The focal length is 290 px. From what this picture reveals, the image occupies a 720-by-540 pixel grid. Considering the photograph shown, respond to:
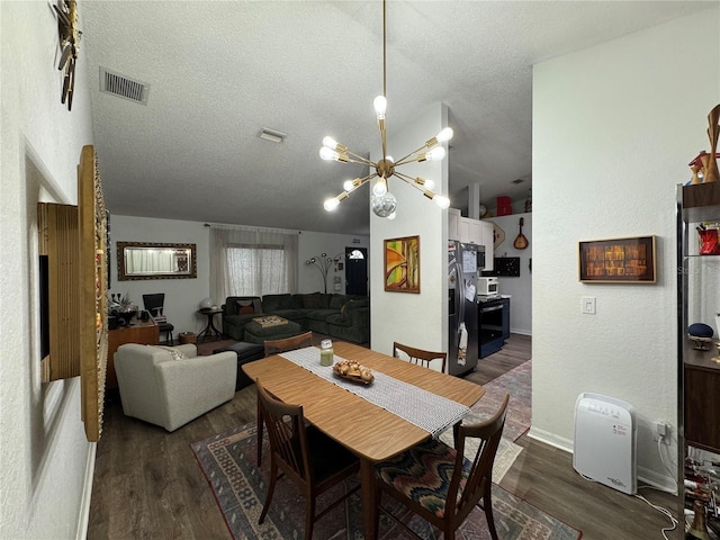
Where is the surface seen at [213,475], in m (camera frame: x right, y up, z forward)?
(-1.03, -1.44, 2.04)

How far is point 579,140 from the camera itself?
7.30 ft

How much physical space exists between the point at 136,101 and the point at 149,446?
3.14 meters

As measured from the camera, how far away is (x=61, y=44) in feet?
3.52

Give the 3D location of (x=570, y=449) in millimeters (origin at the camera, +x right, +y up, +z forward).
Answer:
(1645, -1399, 2266)

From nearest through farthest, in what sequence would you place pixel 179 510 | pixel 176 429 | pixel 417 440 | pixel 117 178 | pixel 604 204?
pixel 417 440 < pixel 179 510 < pixel 604 204 < pixel 176 429 < pixel 117 178

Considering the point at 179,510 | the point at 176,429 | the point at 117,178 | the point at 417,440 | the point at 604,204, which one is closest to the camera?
the point at 417,440

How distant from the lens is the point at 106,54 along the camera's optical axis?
2279 millimetres

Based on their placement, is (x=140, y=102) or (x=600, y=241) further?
(x=140, y=102)

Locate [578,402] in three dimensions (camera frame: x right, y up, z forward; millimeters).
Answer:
(1590, -961, 2111)

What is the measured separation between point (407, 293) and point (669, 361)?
7.03 ft

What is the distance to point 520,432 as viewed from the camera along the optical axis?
254cm

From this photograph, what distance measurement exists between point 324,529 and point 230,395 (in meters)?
1.92

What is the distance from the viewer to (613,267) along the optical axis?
208cm

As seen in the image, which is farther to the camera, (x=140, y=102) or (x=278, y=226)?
(x=278, y=226)

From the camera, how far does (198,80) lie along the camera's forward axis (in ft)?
8.79

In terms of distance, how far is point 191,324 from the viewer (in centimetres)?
597

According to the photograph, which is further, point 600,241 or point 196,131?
point 196,131

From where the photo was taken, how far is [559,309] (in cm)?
235

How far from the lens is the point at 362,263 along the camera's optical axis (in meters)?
9.00

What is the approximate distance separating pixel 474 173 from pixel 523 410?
3.63 m

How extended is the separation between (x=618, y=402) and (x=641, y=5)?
2.61 m

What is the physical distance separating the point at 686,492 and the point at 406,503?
144 centimetres
